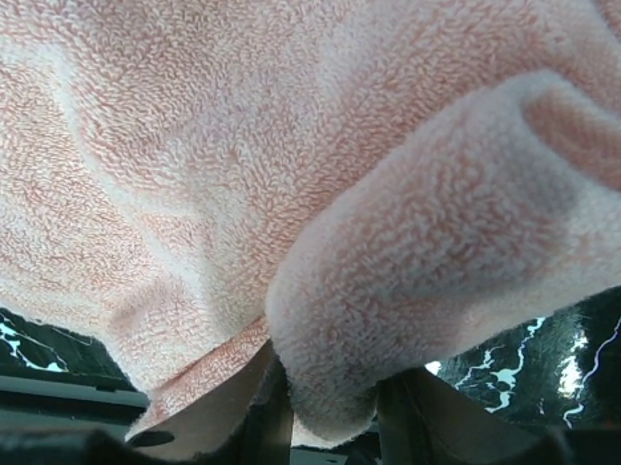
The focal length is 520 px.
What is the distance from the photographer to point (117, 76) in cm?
11.9

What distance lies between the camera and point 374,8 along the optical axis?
10.3 centimetres

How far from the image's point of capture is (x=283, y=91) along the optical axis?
116mm

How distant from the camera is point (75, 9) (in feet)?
0.37

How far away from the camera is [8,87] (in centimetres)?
12.9

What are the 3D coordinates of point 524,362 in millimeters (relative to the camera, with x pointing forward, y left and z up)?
(190, -81, -49)

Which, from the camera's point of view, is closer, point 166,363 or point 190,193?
point 190,193

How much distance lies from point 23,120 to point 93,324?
0.236 feet

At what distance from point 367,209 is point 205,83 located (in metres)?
0.05

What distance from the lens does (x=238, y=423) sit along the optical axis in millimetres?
79

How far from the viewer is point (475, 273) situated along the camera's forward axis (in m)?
0.09

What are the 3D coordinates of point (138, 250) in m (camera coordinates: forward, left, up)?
(0.151, 0.049, -0.005)

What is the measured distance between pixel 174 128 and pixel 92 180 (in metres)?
0.03

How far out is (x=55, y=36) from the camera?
117mm

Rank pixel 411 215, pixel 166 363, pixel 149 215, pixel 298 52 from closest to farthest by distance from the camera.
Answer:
pixel 411 215 → pixel 298 52 → pixel 149 215 → pixel 166 363

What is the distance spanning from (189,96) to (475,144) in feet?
0.22

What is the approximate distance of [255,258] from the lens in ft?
0.43

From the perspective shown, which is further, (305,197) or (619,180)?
(305,197)

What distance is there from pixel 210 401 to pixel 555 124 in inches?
3.00

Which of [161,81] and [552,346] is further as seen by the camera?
[552,346]

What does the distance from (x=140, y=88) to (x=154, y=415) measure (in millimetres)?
105

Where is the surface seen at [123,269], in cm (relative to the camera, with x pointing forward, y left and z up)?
(15.8, 5.6, -1.1)

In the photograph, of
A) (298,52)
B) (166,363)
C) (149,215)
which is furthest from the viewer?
(166,363)
